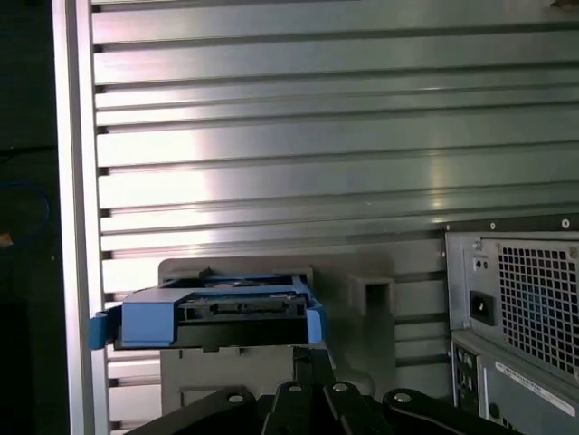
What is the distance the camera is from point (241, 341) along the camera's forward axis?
18.2 centimetres

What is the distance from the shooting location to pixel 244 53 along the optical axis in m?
0.34

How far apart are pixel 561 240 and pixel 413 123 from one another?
0.579 ft

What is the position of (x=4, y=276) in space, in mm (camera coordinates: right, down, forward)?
(-912, 175, 1129)

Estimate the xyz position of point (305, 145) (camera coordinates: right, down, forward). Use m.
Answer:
(0.015, -0.073, 0.343)

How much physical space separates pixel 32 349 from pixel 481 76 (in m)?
1.38

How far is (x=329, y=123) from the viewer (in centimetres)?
34.4

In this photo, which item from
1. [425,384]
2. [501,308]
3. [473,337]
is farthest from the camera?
[425,384]

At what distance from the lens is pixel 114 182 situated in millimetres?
338

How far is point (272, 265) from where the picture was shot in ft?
1.10

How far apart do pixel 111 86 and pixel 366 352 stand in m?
0.35

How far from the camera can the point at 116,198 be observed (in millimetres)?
338

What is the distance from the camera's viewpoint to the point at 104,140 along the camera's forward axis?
0.34 meters

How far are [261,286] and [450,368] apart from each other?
221 mm

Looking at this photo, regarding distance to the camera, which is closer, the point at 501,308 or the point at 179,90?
the point at 501,308

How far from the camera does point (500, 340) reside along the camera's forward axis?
277mm

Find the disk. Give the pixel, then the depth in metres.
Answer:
(217,313), 0.184 metres

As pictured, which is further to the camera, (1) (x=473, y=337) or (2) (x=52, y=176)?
(2) (x=52, y=176)
